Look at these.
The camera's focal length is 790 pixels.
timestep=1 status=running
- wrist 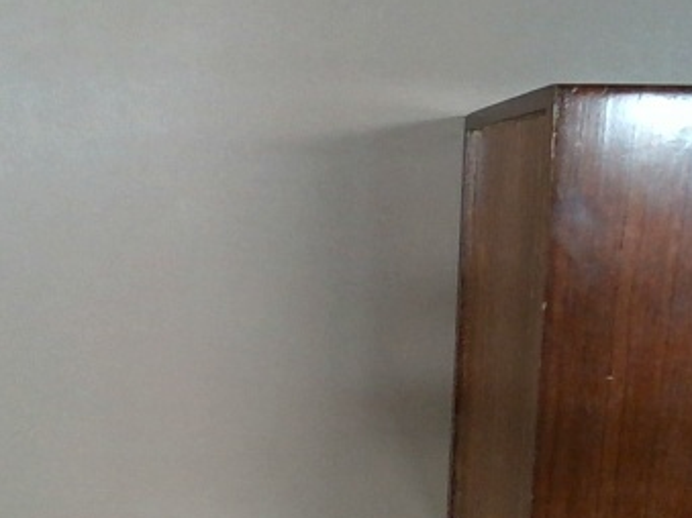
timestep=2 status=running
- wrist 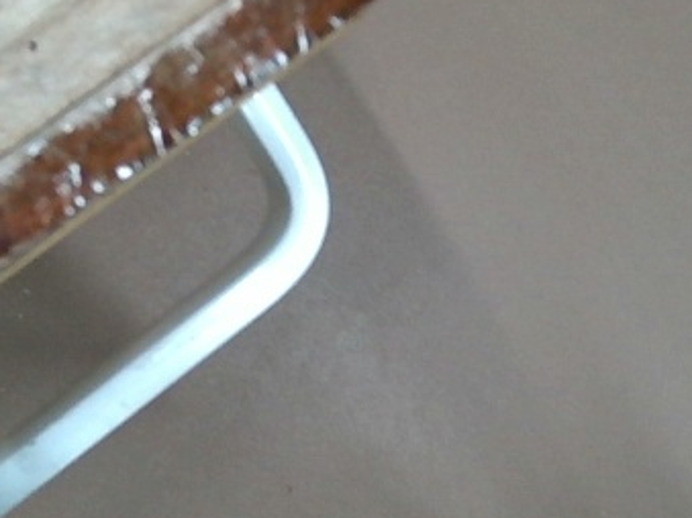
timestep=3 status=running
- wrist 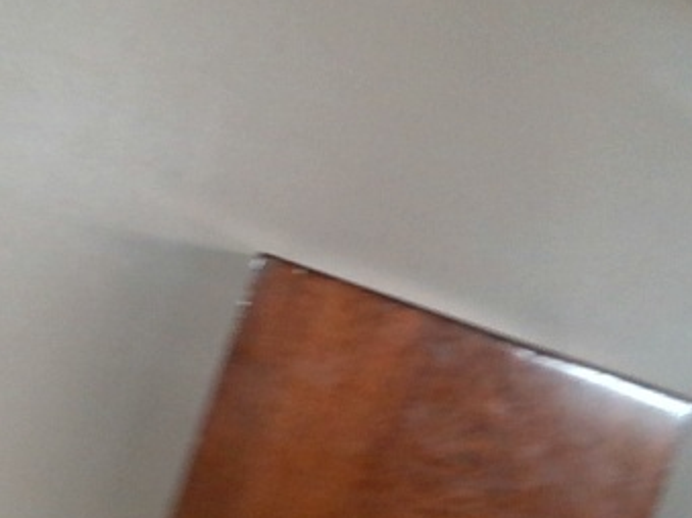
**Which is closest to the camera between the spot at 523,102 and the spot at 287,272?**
The nearer one is the spot at 287,272.

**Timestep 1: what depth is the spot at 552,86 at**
It's about 42.0 cm away.

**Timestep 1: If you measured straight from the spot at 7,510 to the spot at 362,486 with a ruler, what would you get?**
Roughly 29.8 cm in a straight line.

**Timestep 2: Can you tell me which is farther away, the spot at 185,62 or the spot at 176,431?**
My answer is the spot at 176,431.

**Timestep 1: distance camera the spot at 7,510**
Roughly 62.9 cm.

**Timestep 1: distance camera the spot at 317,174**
I'd say 62.2 cm.

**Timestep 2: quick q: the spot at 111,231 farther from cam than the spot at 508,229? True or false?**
False.

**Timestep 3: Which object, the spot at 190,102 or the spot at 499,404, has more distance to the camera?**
My answer is the spot at 190,102.

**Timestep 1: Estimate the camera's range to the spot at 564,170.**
Close to 41.8 cm.

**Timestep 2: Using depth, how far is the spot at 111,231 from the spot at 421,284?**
~11.5 cm

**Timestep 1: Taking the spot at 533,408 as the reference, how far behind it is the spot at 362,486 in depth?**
21.4 cm more distance.

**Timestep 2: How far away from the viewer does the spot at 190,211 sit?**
Roughly 26.7 cm from the viewpoint.

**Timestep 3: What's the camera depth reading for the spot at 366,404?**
I'd say 44.5 cm.

